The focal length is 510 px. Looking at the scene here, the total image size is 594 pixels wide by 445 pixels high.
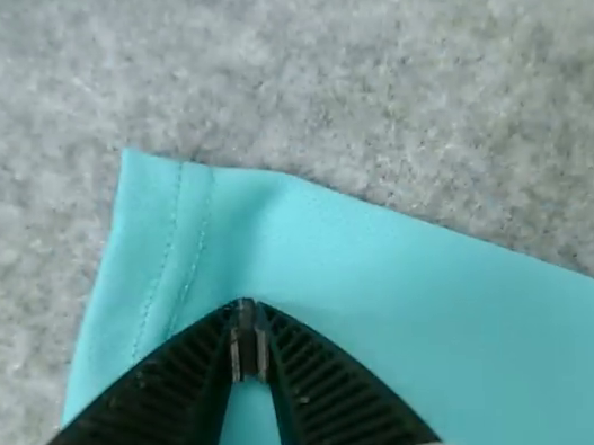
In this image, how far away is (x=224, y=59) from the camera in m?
0.12

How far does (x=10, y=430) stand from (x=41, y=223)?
5.0 centimetres

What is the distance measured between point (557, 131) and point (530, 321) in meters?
0.05

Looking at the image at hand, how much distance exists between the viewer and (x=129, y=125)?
0.12 metres

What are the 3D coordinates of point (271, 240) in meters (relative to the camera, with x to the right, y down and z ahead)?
(-0.006, 0.004, 0.118)

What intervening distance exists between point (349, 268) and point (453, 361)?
0.03 metres

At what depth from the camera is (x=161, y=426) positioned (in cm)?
8.6

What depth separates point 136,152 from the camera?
117 millimetres

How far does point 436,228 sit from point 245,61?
5.9cm

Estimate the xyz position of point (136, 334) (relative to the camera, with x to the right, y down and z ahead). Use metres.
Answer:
(-0.036, 0.025, 0.115)

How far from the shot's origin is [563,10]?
0.12 meters

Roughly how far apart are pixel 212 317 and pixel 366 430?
43mm

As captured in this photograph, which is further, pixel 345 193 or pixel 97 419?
pixel 345 193

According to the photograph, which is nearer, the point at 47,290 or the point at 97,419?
the point at 97,419

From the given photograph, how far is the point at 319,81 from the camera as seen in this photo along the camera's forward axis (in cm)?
12.0

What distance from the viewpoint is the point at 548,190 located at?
0.415 ft

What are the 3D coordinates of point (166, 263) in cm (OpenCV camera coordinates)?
(-3.0, 0.9, 11.5)

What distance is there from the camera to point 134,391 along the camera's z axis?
9.3 centimetres

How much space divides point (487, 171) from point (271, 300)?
6.0 centimetres

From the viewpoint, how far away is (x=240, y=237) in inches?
4.61
